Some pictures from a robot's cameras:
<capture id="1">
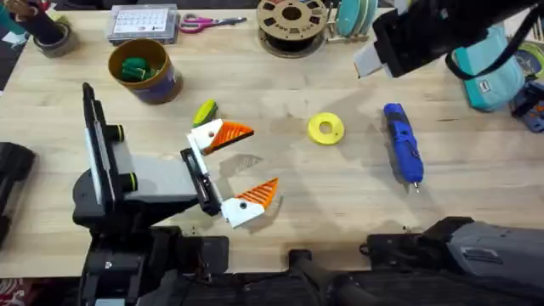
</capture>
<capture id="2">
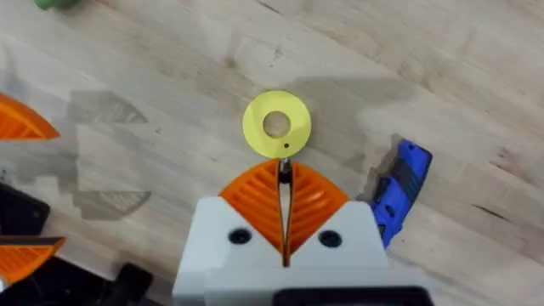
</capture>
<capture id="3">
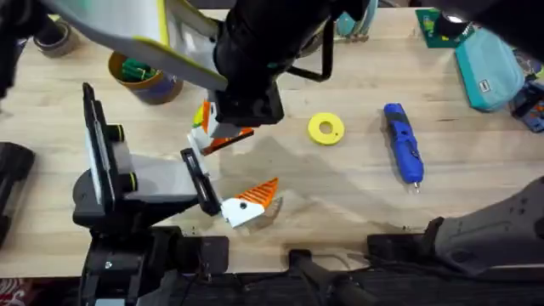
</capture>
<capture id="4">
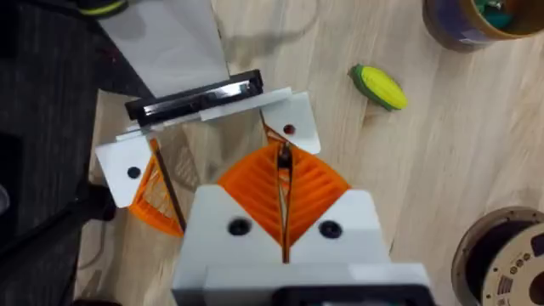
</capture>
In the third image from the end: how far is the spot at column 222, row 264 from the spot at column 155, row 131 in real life about 33.5 centimetres
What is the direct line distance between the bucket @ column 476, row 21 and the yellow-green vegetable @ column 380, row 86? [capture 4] about 12.6 centimetres
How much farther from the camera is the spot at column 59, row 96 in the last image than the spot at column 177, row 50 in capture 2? 77.2 centimetres
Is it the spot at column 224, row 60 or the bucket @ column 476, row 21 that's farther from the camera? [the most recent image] the bucket @ column 476, row 21
